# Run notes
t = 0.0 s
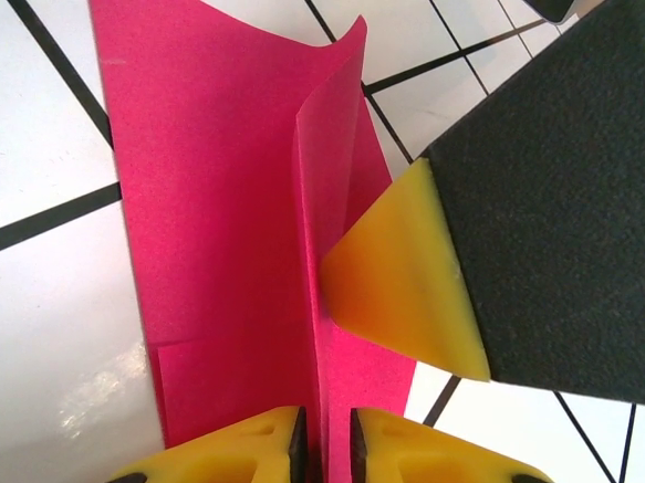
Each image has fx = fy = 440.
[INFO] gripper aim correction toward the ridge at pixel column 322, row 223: left: 0 centimeters / up: 3 centimeters
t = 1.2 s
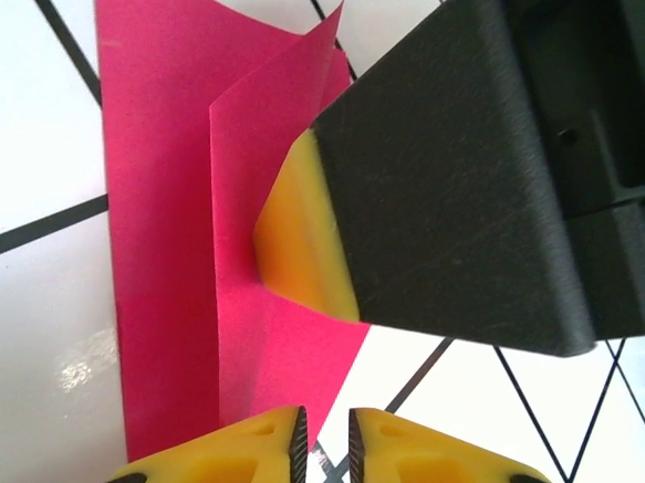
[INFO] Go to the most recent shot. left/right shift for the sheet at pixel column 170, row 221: left: 4 centimeters
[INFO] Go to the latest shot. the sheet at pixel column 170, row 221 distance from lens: 12 centimeters
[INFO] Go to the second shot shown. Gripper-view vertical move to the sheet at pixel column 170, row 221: up
